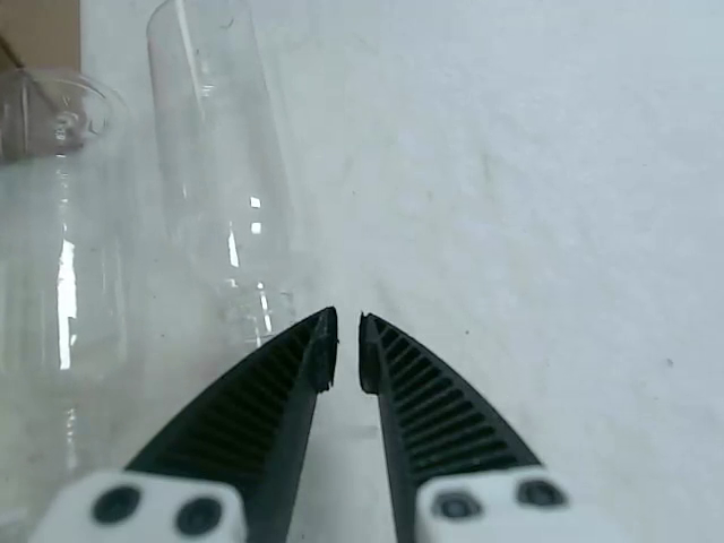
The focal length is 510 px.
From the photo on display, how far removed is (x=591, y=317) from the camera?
0.18 metres

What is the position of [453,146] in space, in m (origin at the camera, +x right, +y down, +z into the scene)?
(0.033, -0.052, 0.213)

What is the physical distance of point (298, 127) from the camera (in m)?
0.21

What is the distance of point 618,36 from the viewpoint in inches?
9.77

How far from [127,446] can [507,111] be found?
193 mm

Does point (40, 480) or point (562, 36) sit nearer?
point (40, 480)

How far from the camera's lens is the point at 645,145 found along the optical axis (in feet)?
0.71

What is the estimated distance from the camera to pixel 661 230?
198mm

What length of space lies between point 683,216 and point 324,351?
159 millimetres

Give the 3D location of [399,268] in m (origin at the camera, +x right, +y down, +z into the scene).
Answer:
(0.010, -0.001, 0.186)

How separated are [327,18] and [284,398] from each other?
206mm

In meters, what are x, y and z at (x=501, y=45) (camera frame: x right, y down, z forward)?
(0.061, -0.107, 0.242)

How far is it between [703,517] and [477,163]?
14.2 cm

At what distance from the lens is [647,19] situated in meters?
0.26

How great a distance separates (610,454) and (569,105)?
0.480ft

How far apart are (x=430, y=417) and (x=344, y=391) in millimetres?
72

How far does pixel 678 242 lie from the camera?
196 millimetres

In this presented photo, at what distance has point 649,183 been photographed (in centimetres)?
20.7

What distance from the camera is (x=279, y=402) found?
3.94 inches

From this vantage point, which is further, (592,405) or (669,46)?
(669,46)

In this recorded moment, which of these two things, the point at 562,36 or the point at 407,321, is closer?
the point at 407,321
